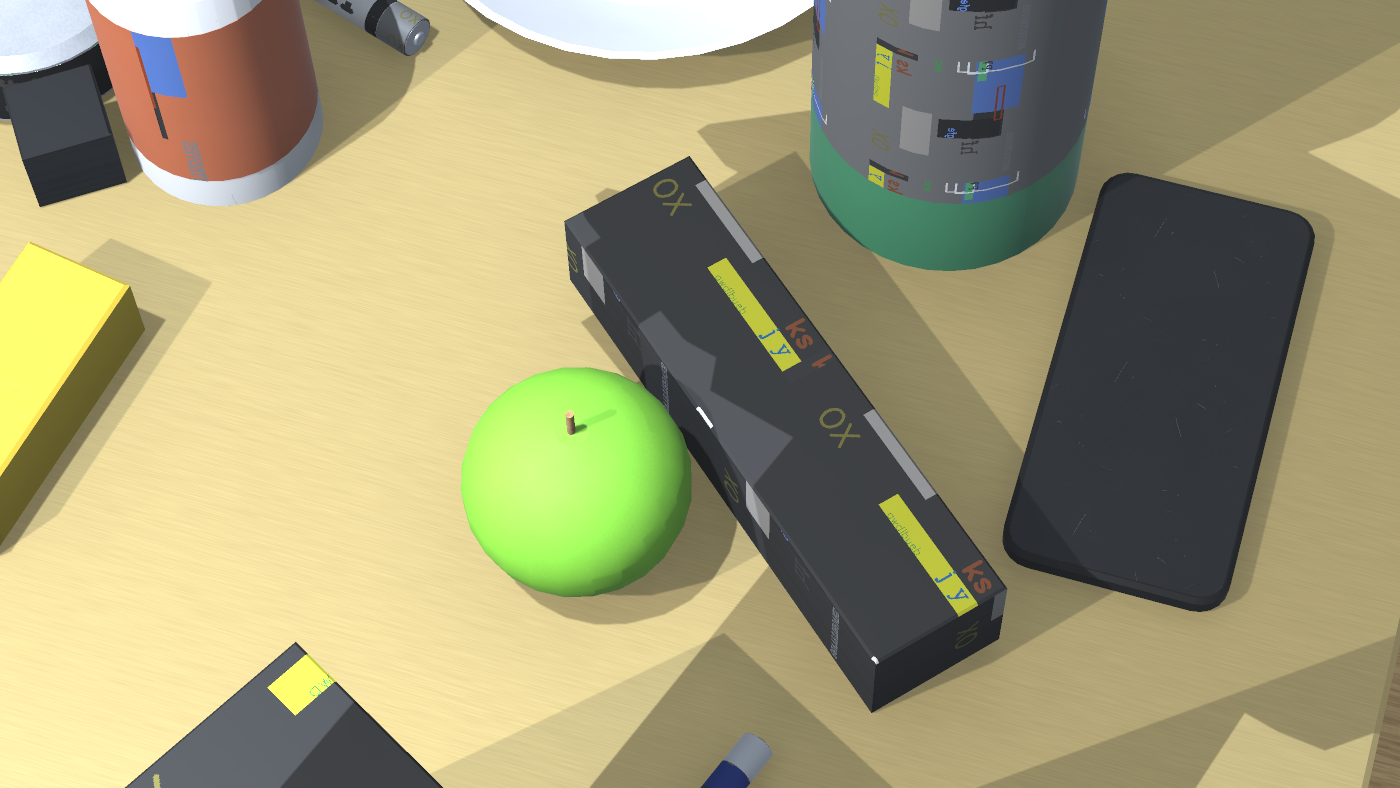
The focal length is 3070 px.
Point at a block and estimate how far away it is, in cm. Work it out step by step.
Pixel: (64, 135)
Opposite edges: (47, 76), (81, 194)
Apparent size = √((81 − 47)² + (194 − 76)²) = 123 px
Physical size ≈ 4.0 cm
Distance from the camera = focal length × physical size / apparent size = 3070 × 4.0 / 123 = 99.8 cm
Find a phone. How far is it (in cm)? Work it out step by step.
Pixel: (1160, 393)
Opposite edges: (1051, 363), (1271, 418)
Apparent size = √((1271 − 1051)² + (418 − 363)²) = 227 px
Physical size ≈ 6.9 cm
Distance from the camera = focal length × physical size / apparent size = 3070 × 6.9 / 227 = 93.3 cm
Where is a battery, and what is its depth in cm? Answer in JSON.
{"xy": [740, 763], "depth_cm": 89.2}
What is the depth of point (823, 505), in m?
0.90
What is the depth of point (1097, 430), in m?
0.95
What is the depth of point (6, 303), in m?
0.95
